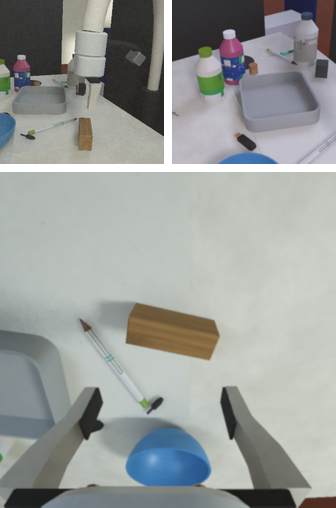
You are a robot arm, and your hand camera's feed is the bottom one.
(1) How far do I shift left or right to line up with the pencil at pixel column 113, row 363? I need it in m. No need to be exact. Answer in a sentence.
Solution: The left/right displacement of the pencil at pixel column 113, row 363 relative to the tool tip is 0.06 m to the left.
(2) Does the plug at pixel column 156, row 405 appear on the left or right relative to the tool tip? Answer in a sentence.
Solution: The lateral correction needed for the plug at pixel column 156, row 405 is to the left.
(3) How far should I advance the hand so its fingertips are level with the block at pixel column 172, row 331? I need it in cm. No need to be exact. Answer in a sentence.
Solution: In the gripper's forward direction, the gap from the tips to the block at pixel column 172, row 331 measures 6 cm.
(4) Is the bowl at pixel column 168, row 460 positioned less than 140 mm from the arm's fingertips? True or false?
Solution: False.
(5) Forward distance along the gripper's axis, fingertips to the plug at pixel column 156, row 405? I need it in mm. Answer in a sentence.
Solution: Looking down the gripper's axis, the fingertips are behind the plug at pixel column 156, row 405 by 94 mm.
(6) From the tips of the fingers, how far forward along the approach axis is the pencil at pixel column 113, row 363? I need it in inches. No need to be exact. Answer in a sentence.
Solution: The approach-axis offset between the TCP and the pencil at pixel column 113, row 363 is 4 in.
